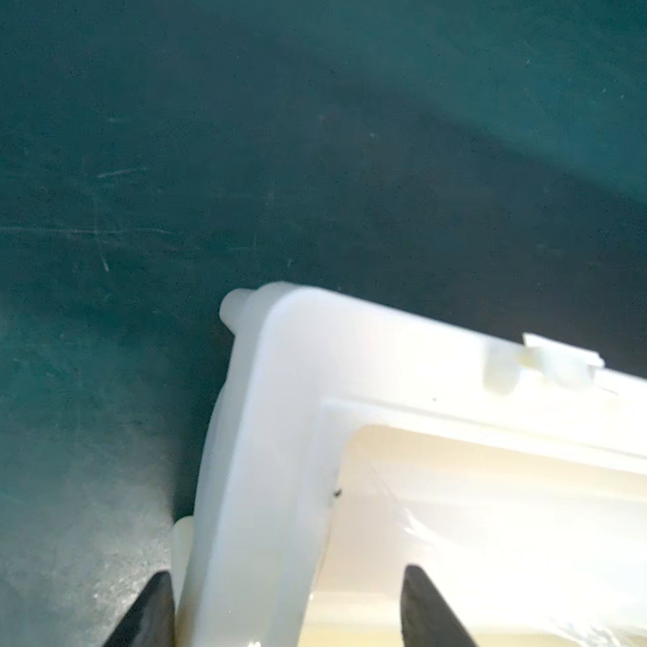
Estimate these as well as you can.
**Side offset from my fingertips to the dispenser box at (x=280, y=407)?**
0.2cm left

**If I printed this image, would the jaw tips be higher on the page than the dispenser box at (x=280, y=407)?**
no

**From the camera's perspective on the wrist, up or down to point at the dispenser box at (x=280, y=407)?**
up

